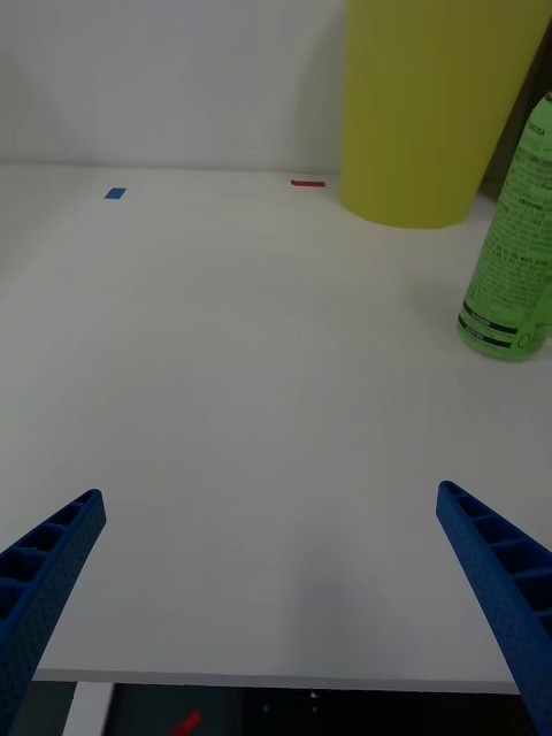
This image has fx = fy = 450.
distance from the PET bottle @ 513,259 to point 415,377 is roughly 10 centimeters
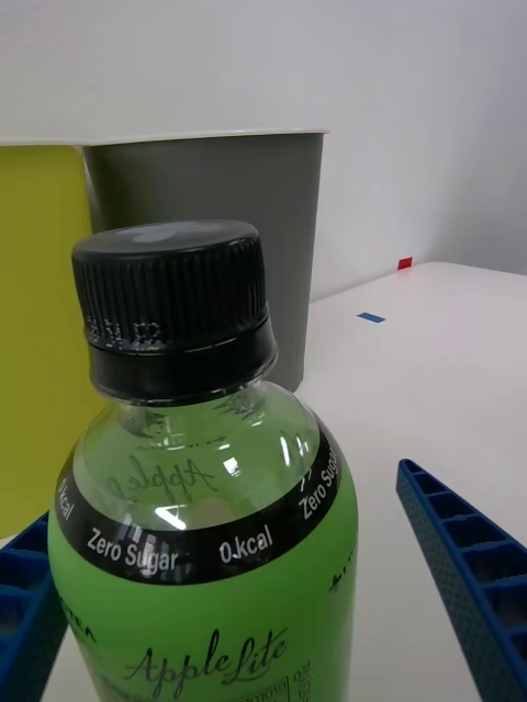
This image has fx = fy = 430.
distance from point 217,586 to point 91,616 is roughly 2 centimeters
